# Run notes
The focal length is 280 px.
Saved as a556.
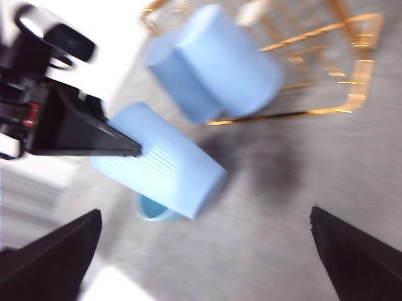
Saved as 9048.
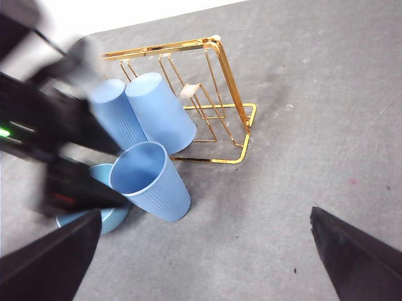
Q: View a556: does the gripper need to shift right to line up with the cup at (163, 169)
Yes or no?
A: No.
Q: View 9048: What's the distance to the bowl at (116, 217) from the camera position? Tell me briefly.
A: Looks like 409 millimetres.
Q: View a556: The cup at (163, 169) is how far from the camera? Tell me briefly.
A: 243 millimetres.
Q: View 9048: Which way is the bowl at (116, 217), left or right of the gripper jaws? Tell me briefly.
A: The bowl at (116, 217)? left.
